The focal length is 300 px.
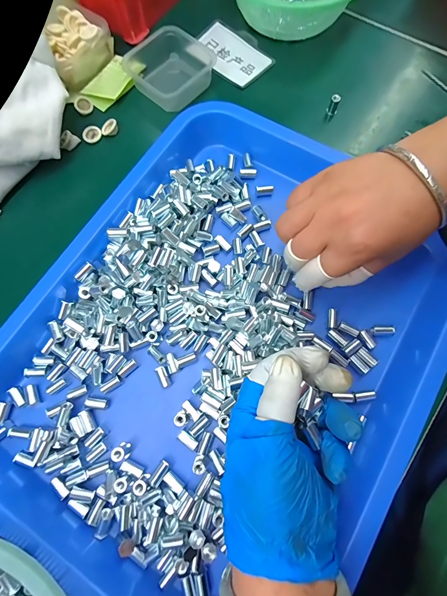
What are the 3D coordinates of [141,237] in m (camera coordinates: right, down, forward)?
(-0.070, -0.052, 0.255)

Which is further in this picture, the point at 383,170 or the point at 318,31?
the point at 318,31

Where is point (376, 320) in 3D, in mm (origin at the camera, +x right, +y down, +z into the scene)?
(131, 19, 252)

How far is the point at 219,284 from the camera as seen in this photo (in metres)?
0.265

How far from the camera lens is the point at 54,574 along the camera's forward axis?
0.179m

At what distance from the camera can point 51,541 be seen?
19.4 centimetres

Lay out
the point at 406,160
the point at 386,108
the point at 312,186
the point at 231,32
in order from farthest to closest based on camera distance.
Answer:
the point at 231,32 > the point at 386,108 > the point at 312,186 > the point at 406,160

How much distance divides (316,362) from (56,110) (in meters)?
0.318

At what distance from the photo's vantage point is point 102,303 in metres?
0.248

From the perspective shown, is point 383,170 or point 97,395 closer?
point 383,170

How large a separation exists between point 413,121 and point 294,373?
32.4cm

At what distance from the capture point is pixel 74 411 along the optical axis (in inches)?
9.30

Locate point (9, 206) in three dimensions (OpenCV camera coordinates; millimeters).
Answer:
(-218, -94, 301)

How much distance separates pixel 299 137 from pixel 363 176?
0.107 metres

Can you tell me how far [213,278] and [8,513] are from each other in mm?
220

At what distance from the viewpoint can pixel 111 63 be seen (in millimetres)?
345

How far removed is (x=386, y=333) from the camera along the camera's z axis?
24.5 centimetres

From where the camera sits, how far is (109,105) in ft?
1.085

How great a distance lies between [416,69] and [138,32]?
1.066 ft

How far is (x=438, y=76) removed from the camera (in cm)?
33.0

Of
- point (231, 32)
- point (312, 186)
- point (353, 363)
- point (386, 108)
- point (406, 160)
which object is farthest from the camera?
point (231, 32)

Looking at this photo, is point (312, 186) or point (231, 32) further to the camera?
point (231, 32)

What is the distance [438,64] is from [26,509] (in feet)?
1.914
